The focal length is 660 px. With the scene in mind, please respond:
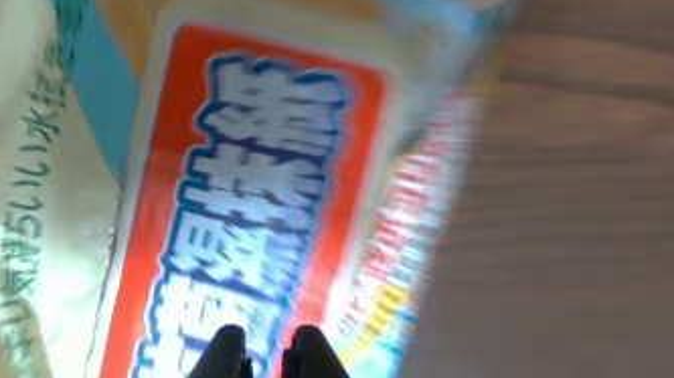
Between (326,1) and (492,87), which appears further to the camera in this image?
(492,87)

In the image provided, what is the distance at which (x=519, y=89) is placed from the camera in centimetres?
17.9

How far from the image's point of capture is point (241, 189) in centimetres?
13.4

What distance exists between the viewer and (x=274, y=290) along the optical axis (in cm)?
13.9

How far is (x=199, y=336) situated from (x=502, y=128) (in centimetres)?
9.7

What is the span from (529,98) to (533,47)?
0.044ft

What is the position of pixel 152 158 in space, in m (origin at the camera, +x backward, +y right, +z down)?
(-0.130, -0.037, -0.006)

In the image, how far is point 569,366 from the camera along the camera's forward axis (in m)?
0.20

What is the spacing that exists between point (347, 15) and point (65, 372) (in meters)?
0.10

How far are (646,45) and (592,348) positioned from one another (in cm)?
8.7

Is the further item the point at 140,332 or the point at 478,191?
the point at 478,191

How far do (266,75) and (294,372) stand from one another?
0.220 ft

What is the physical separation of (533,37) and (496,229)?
0.05 metres

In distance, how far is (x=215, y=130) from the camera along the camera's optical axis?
13.1 cm

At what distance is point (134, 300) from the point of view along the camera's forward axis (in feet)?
0.44

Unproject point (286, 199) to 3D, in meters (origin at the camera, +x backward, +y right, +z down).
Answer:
(-0.137, -0.011, 0.002)

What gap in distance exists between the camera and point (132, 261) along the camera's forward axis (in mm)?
133

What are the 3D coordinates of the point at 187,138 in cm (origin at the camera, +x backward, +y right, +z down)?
(-13.0, -3.0, -1.0)

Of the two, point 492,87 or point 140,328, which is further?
point 492,87

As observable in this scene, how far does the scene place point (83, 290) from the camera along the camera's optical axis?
13.3 centimetres

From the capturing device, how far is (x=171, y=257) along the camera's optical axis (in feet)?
0.44
